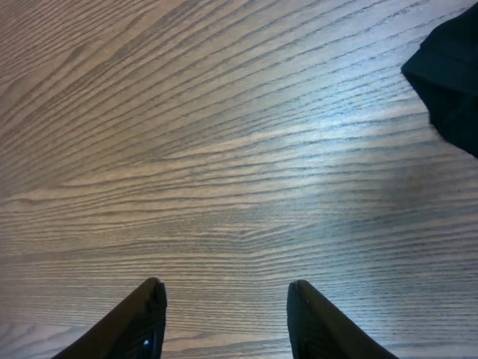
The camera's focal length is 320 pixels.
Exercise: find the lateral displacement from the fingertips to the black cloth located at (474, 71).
13.0 cm to the right
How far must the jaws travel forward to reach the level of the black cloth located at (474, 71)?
~10.5 cm
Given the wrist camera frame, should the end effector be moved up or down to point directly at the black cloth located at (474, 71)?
up
